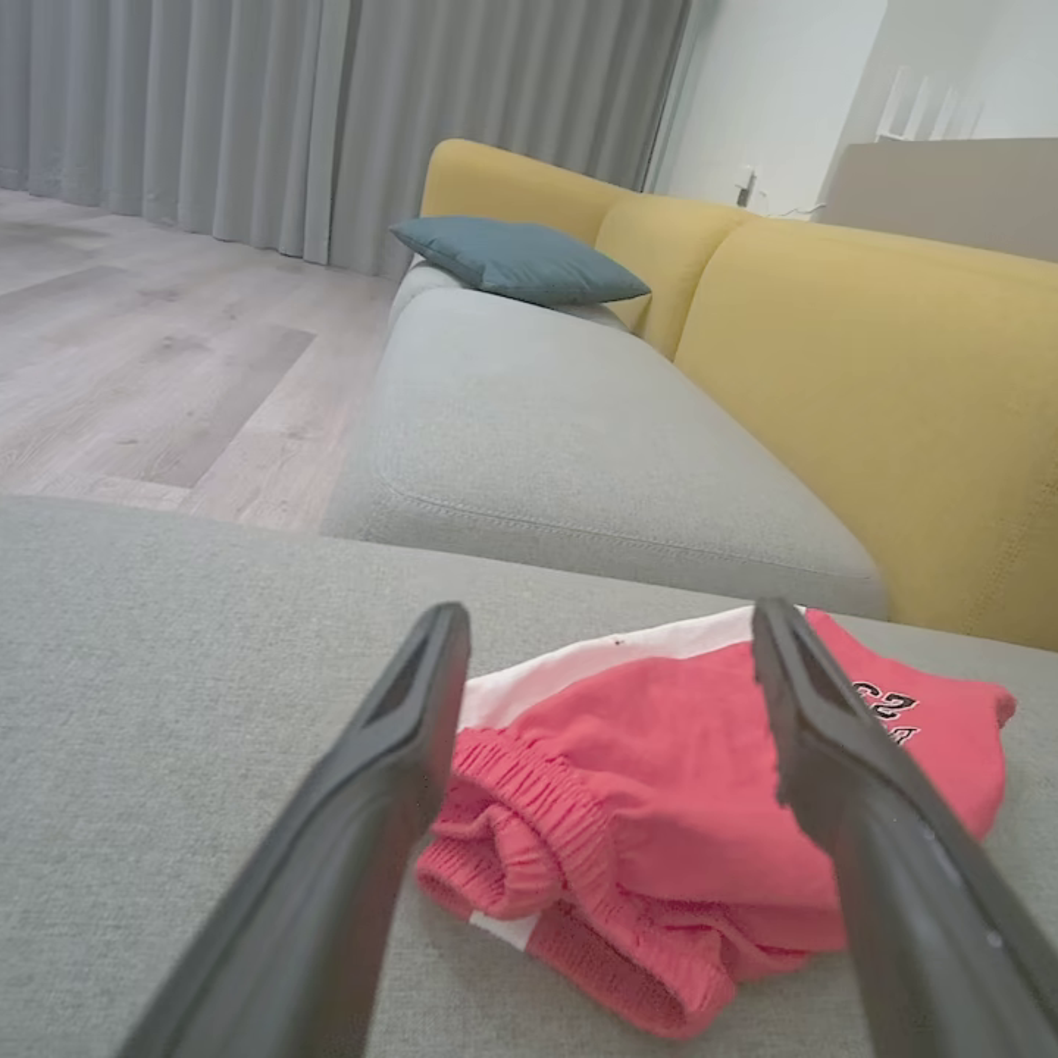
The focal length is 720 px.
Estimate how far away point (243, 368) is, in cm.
176.0
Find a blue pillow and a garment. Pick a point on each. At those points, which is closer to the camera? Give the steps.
Blue pillow: at (523, 262), depth: about 160.7 cm
Garment: at (622, 854), depth: about 20.2 cm
Compare the depths: 20.2 < 160.7
Answer: garment
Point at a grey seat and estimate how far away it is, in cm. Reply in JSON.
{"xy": [13, 695], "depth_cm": 25.7}
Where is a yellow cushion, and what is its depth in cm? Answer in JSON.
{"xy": [1033, 413], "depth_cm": 66.7}
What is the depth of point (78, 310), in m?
1.808
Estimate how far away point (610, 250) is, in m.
2.409
